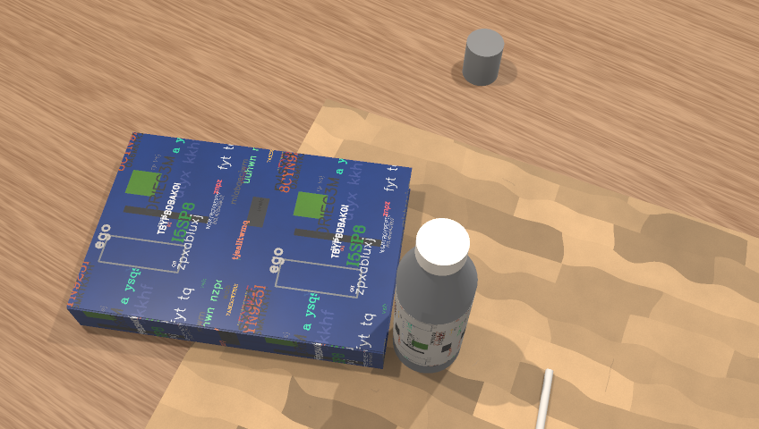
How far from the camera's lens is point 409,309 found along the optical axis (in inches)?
18.58

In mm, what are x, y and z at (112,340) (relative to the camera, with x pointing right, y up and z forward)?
(-193, -92, 565)

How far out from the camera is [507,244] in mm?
606

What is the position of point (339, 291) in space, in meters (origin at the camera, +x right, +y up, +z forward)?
(-0.028, -0.054, 0.550)

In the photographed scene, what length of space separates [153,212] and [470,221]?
9.53 inches

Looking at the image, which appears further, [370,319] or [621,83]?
[621,83]

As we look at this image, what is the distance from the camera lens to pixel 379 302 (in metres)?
0.55

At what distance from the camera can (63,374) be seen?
55.2cm

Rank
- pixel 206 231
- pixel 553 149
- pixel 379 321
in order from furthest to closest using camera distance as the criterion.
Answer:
pixel 553 149, pixel 206 231, pixel 379 321

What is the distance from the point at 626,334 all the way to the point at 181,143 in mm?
367

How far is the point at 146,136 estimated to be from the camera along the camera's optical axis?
0.62 meters

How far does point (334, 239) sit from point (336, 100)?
6.23 inches

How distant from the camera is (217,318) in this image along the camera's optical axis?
539 millimetres

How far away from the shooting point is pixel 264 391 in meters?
0.55

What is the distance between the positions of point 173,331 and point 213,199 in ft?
0.34

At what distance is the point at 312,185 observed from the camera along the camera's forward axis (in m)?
0.59

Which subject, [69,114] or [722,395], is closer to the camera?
[722,395]
